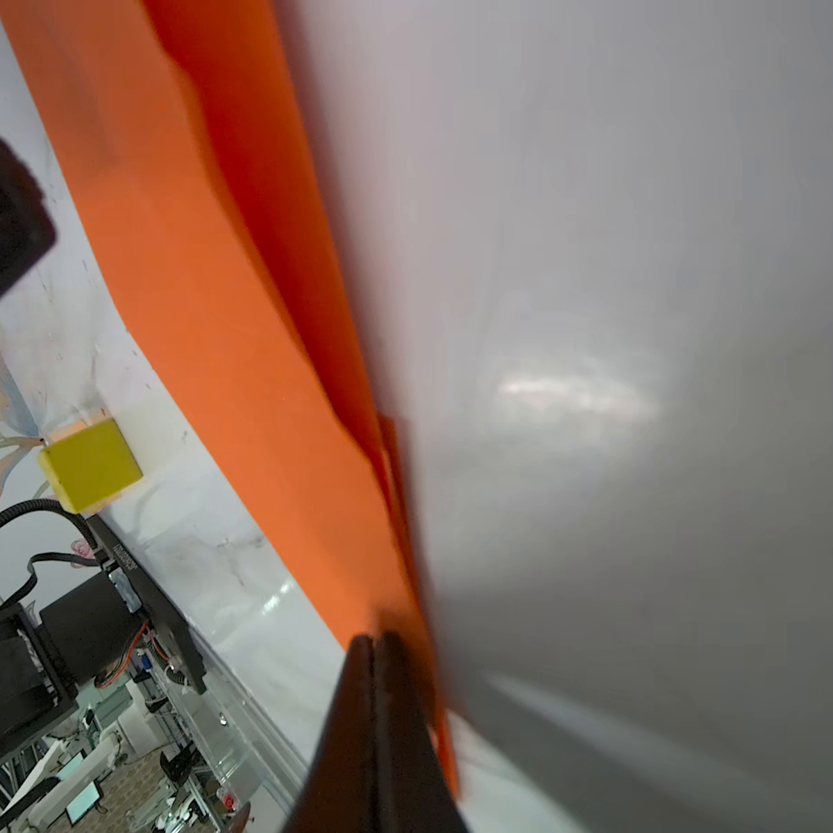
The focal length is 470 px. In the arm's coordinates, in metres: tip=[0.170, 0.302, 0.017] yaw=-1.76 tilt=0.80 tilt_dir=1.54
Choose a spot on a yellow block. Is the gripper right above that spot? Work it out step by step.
Yellow block: at (90, 466)
Spot straight below the gripper: (385, 639)
Offset right in the image: about -0.155 m
Offset up in the image: about -0.040 m, after correcting for the viewing angle (in raw pixels, the point is above the landing spot)
Image right, in the arm's axes = (cos(yaw), sin(yaw)) = (cos(-1.76), sin(-1.76)) = (-0.188, -0.982)
Image up, in the arm's axes = (-sin(yaw), cos(yaw)) = (0.982, -0.188)
Move = offset right * image right + offset up * image up = -0.155 * (-0.188, -0.982) + (-0.040) * (0.982, -0.188) = (-0.010, 0.160) m
Target = tip + move = (0.170, 0.302) + (-0.010, 0.160) = (0.160, 0.462) m
Length of the move = sqrt((-0.010)^2 + 0.160^2) = 0.160 m
Lined up (within 0.02 m)? 0.160 >= 0.02, so no
